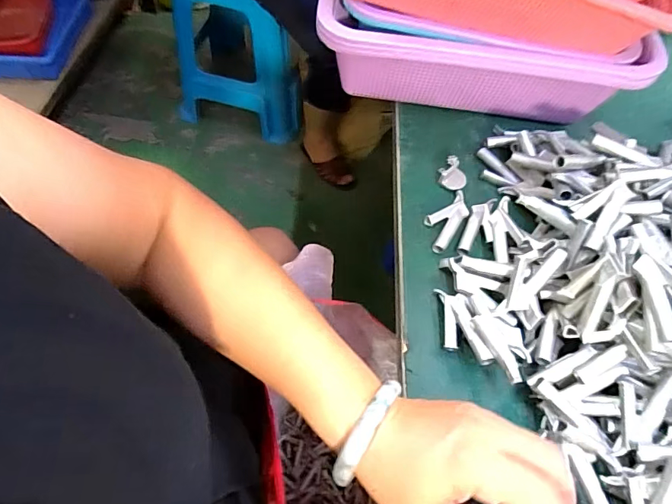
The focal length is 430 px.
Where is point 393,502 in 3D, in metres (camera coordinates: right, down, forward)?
(0.030, 0.132, 0.237)

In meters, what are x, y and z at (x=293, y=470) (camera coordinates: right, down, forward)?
(-0.069, 0.340, 0.692)

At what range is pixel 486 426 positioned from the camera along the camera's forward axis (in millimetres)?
237

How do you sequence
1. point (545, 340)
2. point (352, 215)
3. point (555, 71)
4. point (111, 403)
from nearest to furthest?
point (111, 403) < point (545, 340) < point (555, 71) < point (352, 215)

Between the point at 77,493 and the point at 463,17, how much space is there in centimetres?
39.8

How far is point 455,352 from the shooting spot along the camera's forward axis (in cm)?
32.3

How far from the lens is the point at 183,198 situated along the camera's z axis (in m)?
0.28

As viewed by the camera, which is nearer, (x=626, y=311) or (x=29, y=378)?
(x=29, y=378)

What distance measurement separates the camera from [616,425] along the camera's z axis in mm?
292

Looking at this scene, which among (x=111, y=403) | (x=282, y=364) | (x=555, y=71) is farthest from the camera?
(x=555, y=71)

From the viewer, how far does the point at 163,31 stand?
5.005 feet

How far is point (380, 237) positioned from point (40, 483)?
1.13 metres

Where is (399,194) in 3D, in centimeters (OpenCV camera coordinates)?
(5.7, -5.3, 39.3)

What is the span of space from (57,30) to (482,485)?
5.364ft

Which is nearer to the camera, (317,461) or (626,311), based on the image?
(626,311)

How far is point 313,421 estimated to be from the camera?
0.27 m

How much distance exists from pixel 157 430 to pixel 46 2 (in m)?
1.56

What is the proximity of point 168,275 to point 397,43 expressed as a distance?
0.853 ft

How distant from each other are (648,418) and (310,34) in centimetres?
94.6

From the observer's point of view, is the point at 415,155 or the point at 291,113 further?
the point at 291,113

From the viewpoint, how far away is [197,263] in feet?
0.87

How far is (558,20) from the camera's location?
0.34m

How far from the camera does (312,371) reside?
26.7 centimetres
